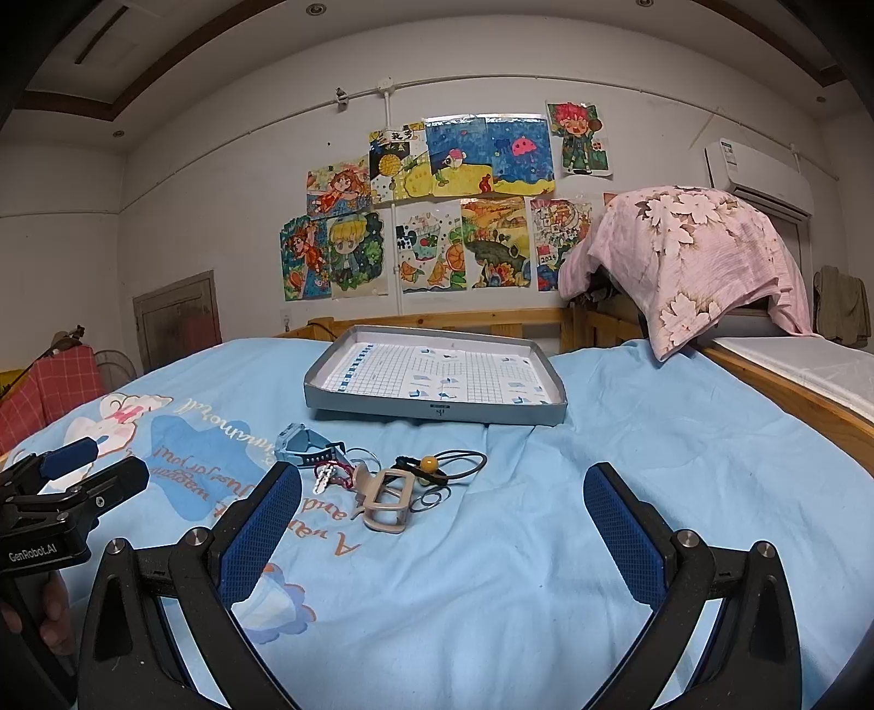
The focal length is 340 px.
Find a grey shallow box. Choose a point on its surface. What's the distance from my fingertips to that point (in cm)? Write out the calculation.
Where the fingertips would meet: at (442, 461), depth: about 12.9 cm
Grey shallow box: at (320, 397), depth: about 41.9 cm
Ahead = object depth - fingertip depth = 41.9 - 12.9 = 29.0 cm
Right of the fingertips: about -15.7 cm
Down from the fingertips: about 0.2 cm
Total distance = sqrt(ahead^2 + right^2 + down^2) = sqrt(29.0^2 + (-15.7)^2 + 0.2^2) = 33.0 cm
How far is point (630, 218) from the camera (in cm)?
59.8
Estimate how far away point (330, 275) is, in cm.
136.0
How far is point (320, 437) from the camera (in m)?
0.373
